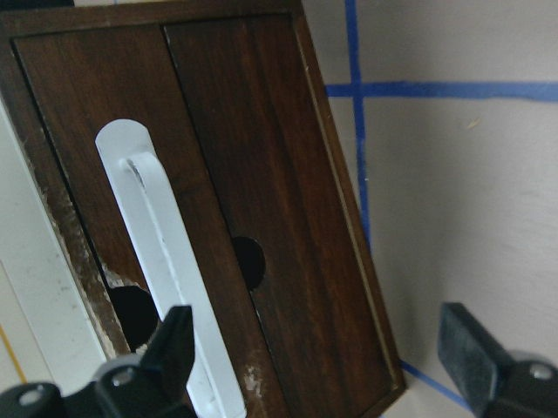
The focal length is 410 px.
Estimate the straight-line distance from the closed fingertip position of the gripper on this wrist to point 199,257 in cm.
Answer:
11.9

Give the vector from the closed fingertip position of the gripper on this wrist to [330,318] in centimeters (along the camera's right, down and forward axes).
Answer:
(2.3, 4.6, 15.4)

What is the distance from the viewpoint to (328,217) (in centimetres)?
31.4

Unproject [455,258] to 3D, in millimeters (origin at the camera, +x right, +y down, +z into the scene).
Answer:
(114, 34, 274)

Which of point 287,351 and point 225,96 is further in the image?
point 287,351

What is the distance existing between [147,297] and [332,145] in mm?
173

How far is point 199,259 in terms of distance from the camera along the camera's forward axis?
25.8 cm

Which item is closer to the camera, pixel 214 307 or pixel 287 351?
pixel 214 307

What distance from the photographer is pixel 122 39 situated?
0.767 ft

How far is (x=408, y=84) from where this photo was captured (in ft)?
0.841

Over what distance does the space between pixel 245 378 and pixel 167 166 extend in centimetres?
14.9

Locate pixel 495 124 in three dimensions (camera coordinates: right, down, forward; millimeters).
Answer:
(114, -45, 222)

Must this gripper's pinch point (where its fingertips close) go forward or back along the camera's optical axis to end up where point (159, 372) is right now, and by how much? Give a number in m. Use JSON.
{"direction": "back", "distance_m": 0.051}

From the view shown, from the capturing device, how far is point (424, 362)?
0.333 m

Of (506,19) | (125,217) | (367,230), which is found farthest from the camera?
(367,230)

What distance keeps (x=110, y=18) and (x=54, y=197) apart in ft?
0.344

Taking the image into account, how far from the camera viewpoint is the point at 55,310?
21.9 cm

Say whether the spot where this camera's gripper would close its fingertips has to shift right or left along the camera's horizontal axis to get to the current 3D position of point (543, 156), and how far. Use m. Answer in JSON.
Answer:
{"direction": "right", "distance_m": 0.120}

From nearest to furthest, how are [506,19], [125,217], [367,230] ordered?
1. [506,19]
2. [125,217]
3. [367,230]

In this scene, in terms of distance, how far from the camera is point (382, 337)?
13.35 inches

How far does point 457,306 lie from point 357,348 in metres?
0.209

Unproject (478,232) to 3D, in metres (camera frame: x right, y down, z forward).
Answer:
(0.120, 0.015, 0.254)

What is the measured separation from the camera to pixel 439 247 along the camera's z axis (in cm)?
28.1

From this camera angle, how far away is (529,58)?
0.648 feet

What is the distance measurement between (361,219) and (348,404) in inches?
5.77

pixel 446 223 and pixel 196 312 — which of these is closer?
pixel 196 312

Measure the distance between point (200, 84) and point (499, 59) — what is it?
171mm
